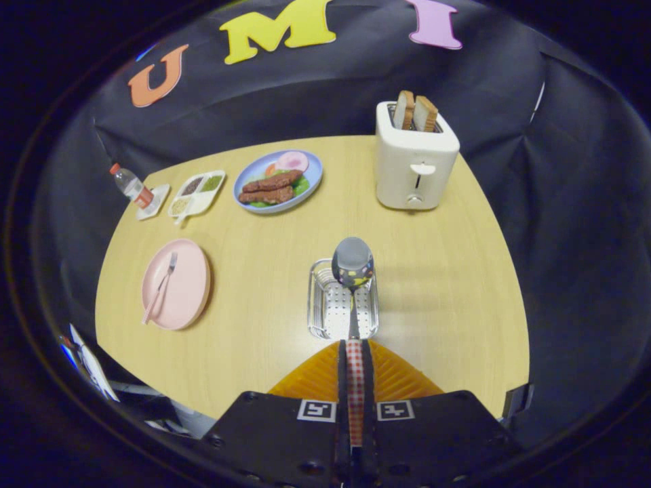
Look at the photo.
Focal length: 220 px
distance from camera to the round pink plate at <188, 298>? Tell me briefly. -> 36.2 centimetres from the camera.
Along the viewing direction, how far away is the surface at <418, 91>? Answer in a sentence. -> The surface at <418, 91> sits about 45.8 centimetres away.
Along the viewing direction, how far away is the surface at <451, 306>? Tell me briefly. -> Close to 29.6 centimetres.
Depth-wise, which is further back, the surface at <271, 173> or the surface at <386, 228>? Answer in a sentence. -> The surface at <271, 173> is more distant.
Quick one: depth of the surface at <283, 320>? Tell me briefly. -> Somewhere near 32.9 centimetres.
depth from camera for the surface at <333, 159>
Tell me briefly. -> Close to 50.8 centimetres.
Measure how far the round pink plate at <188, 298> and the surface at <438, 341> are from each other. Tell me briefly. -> Close to 46.1 centimetres.
